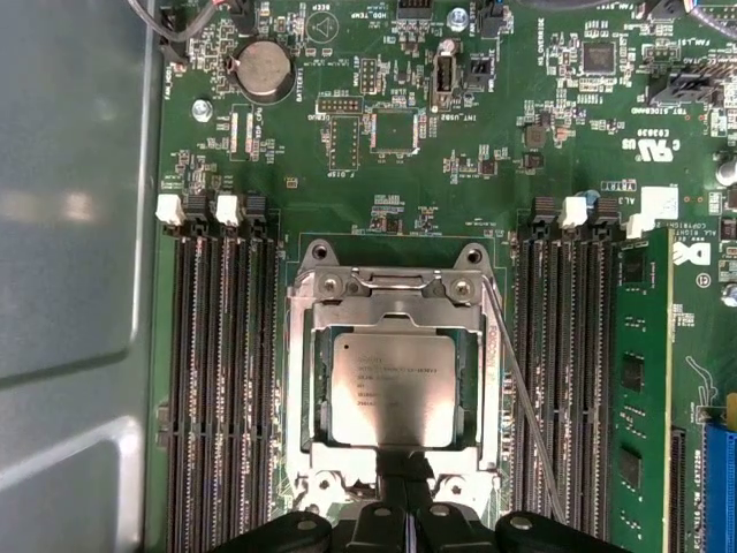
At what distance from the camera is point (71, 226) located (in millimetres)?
129

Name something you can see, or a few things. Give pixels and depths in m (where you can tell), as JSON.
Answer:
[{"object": "fitted memory stick", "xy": [638, 381], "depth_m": 0.142}, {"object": "thin wire lever", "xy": [524, 403]}, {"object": "cpu", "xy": [397, 386], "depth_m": 0.157}, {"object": "cover", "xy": [306, 381], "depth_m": 0.165}]

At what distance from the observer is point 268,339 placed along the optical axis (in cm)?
16.5

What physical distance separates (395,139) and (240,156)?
58mm

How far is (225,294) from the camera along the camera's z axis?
16.6 centimetres

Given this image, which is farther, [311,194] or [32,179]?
[311,194]

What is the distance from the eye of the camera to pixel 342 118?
0.169 meters

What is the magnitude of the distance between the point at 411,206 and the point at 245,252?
0.062m

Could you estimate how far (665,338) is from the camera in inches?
5.15

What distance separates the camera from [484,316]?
0.533ft

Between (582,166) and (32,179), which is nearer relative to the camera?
(32,179)

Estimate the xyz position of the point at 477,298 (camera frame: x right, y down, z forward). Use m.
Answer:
(0.038, 0.006, 0.159)

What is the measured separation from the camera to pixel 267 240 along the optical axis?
16.3cm

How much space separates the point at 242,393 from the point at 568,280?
0.124m

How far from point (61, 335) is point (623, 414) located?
175 millimetres

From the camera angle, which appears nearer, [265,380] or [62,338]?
[62,338]

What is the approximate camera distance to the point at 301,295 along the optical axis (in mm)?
164

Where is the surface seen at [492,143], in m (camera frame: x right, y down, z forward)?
(0.045, -0.051, 0.166)
